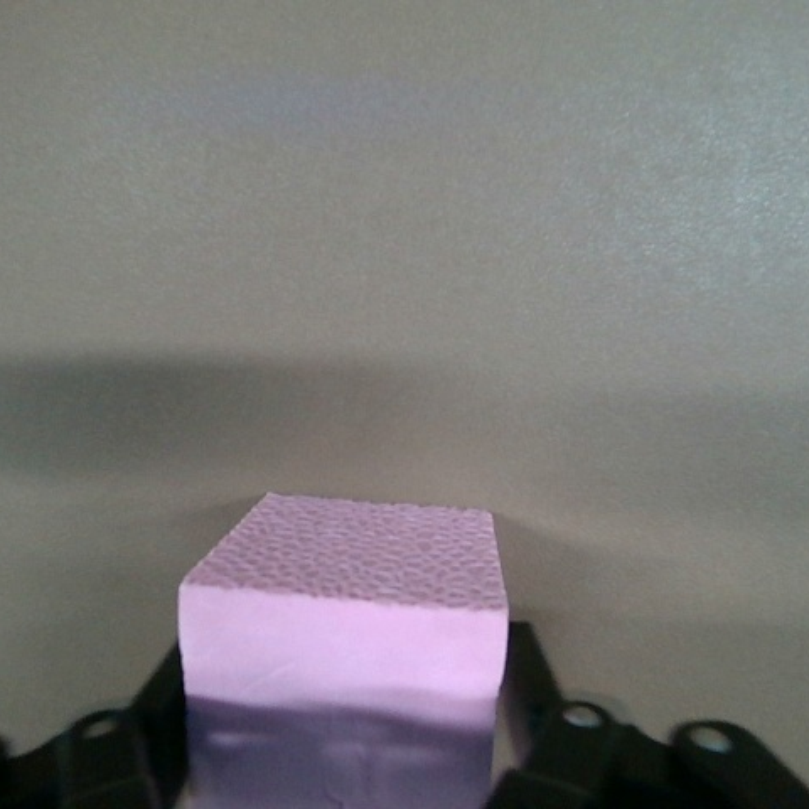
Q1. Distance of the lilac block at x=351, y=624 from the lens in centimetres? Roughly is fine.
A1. 11 cm

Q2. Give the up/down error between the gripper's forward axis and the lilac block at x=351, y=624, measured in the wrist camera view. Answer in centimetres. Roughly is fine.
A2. up: 3 cm

